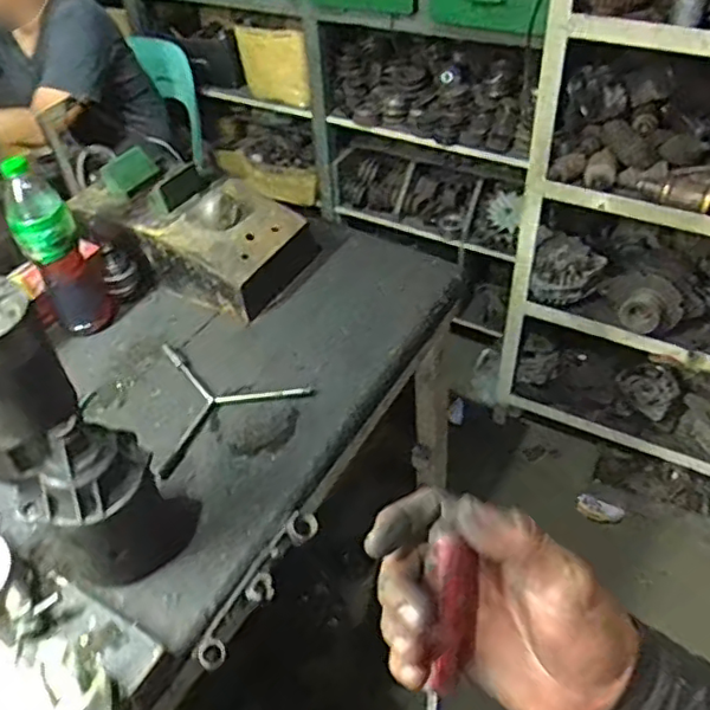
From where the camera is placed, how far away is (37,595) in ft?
2.317

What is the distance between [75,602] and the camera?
711 millimetres

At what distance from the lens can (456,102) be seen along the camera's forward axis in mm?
1743

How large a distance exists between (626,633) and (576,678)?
3.2cm

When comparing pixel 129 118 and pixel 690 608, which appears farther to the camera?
pixel 129 118

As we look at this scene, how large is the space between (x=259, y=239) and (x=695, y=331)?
102.0 centimetres

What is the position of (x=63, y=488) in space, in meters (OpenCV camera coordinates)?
(-0.270, 0.123, 0.631)

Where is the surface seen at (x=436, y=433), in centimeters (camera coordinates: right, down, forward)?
(16.0, 15.5, 134.3)

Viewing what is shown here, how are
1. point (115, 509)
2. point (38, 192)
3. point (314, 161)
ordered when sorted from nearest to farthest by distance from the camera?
point (115, 509)
point (38, 192)
point (314, 161)

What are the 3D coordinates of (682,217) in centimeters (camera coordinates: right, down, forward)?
(64.6, -27.2, 134.5)

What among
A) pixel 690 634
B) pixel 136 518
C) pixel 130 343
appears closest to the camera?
pixel 136 518

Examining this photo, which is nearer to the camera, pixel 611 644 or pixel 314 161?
pixel 611 644

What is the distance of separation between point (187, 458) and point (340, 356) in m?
0.285

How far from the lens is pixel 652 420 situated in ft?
5.714

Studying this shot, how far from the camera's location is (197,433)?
2.897ft

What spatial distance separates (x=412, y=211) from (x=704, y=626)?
1.339 metres

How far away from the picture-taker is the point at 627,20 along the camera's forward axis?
116.9 cm

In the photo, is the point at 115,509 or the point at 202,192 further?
the point at 202,192

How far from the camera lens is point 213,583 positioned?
0.745 m

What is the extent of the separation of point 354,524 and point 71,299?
690 mm

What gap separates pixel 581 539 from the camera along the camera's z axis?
1.737 meters

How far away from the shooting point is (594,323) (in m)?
1.607

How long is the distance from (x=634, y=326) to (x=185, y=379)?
3.458 feet
